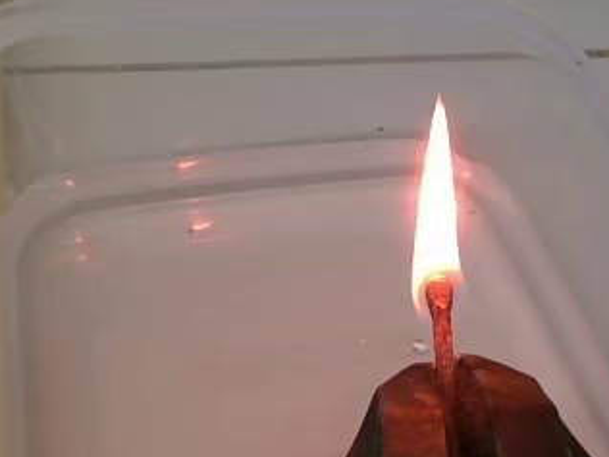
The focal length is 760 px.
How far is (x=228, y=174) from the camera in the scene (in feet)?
0.623

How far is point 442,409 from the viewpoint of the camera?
7.9cm

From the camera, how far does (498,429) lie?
73 mm

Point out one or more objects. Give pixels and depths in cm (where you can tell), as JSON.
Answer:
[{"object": "burning match", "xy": [442, 315], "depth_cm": 10.3}, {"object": "clear plastic tray", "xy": [114, 423]}]

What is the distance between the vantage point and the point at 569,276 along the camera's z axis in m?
0.191

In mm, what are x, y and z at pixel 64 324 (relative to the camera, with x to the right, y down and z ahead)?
(-50, 21, 163)

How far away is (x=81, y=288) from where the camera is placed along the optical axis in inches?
6.63

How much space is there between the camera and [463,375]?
0.285 ft

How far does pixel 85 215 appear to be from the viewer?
18.0cm

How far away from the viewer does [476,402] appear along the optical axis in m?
0.079

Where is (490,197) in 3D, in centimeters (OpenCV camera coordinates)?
(5.1, -0.8, 20.5)
